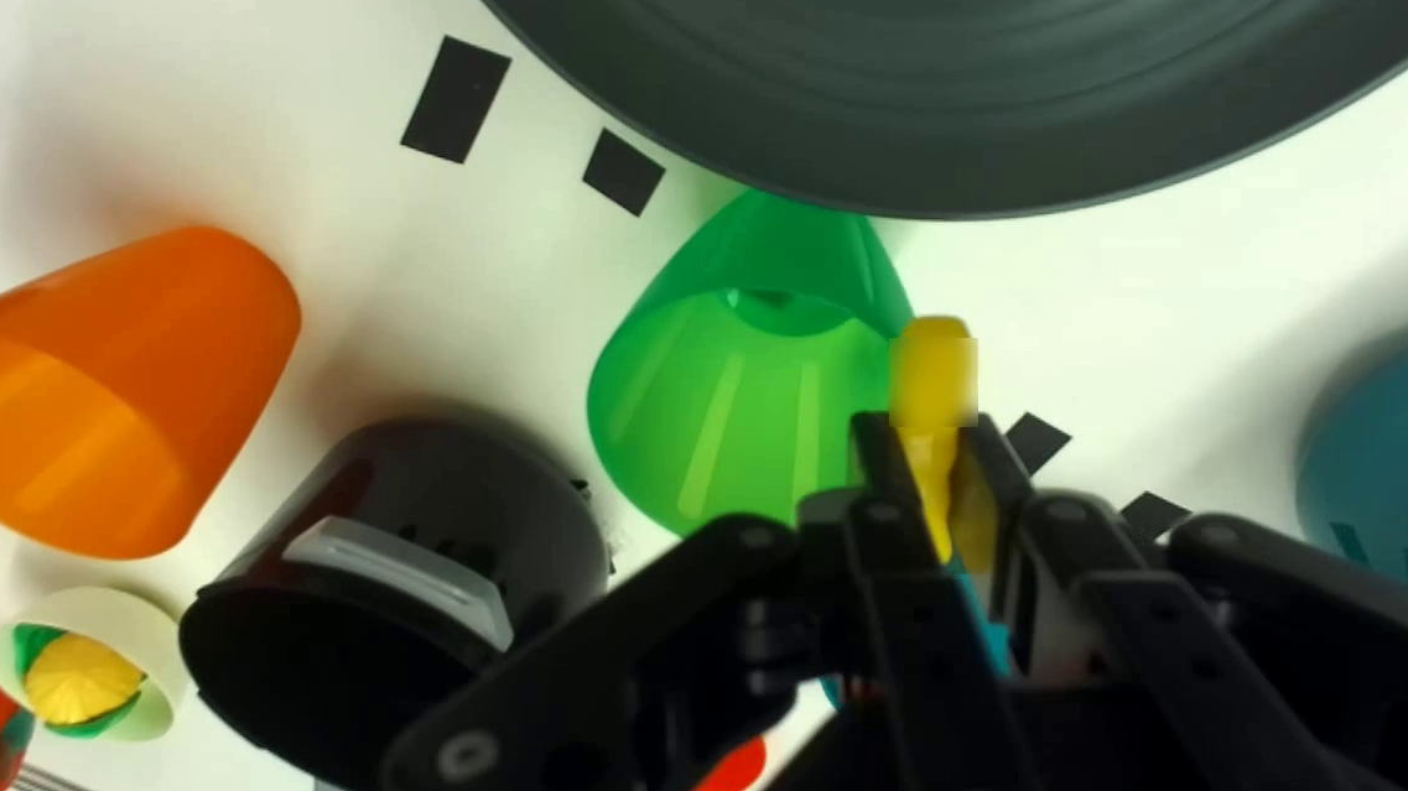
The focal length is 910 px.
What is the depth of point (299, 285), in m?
0.292
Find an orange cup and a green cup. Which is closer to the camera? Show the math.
Orange cup: pixel (120, 360), depth ≈ 22.4 cm
Green cup: pixel (742, 364), depth ≈ 26.3 cm
Comparison: 22.4 < 26.3
Closer: orange cup
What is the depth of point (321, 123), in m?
0.258
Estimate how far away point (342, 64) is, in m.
0.247
